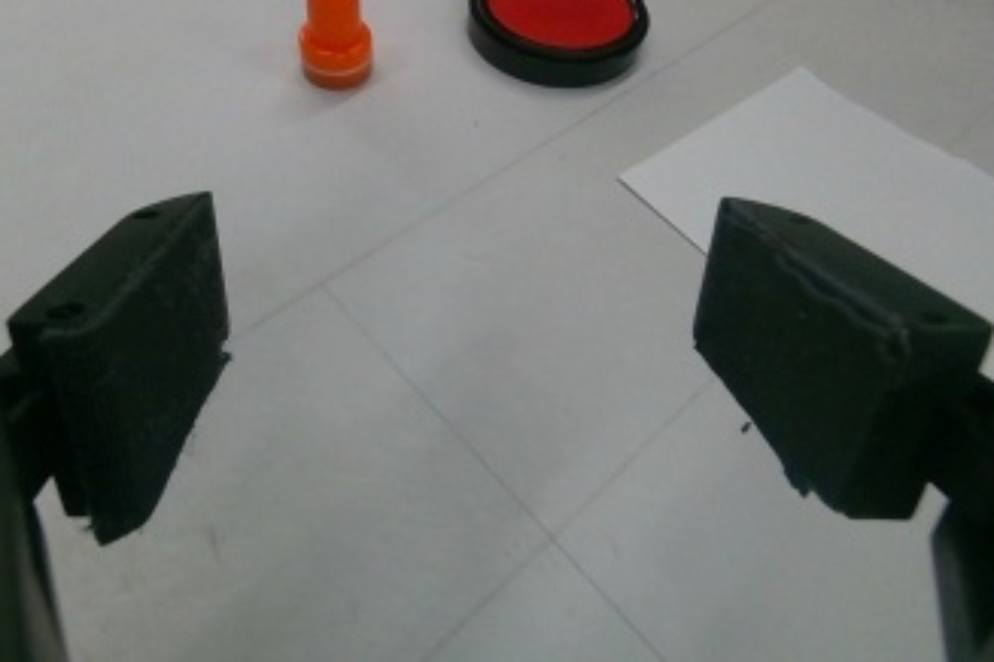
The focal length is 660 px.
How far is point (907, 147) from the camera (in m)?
0.233
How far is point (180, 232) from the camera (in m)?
0.091
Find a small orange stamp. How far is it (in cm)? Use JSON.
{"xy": [335, 28], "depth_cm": 22.1}
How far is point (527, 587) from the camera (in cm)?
14.7
